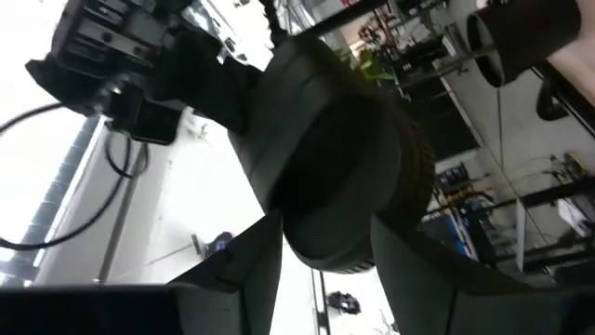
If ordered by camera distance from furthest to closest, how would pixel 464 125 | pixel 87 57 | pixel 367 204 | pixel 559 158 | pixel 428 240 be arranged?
pixel 464 125 > pixel 559 158 > pixel 87 57 > pixel 367 204 > pixel 428 240

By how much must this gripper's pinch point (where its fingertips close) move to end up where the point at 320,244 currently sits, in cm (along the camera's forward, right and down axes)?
(4.7, 0.0, 1.9)

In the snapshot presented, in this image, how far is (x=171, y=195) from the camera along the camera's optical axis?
2734mm

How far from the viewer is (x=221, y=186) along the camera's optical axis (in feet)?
10.858

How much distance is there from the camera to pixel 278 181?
0.589 ft

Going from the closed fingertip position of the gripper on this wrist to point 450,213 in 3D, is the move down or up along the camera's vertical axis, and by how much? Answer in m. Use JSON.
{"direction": "down", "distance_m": 0.401}

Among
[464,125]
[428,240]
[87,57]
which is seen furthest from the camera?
[464,125]

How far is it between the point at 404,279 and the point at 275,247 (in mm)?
36

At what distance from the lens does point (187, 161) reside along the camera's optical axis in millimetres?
3019

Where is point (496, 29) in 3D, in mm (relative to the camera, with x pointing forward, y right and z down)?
(402, 266, -190)

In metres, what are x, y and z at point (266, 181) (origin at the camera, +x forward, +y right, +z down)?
(0.187, -0.021, 0.007)

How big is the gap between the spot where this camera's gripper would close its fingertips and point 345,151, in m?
0.068

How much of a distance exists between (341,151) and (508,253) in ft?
10.528

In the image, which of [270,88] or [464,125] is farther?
[464,125]

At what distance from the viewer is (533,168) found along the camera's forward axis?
3.072m

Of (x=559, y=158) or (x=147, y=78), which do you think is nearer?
(x=147, y=78)

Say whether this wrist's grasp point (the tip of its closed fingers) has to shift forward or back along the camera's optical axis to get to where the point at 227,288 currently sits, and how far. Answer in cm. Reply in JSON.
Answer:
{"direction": "back", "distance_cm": 5.4}

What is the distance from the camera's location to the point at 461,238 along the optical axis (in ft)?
9.140

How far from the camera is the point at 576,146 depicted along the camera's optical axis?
2255 millimetres

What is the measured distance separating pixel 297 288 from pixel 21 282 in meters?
2.437

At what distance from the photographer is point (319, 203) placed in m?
0.174

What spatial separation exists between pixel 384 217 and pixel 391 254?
0.61 inches

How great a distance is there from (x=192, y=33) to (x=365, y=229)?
0.180 metres

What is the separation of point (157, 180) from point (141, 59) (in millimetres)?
2727

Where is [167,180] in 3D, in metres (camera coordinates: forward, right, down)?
(2.759, -1.215, 0.090)

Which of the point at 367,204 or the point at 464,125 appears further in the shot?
the point at 464,125

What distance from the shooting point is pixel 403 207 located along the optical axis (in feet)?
0.437
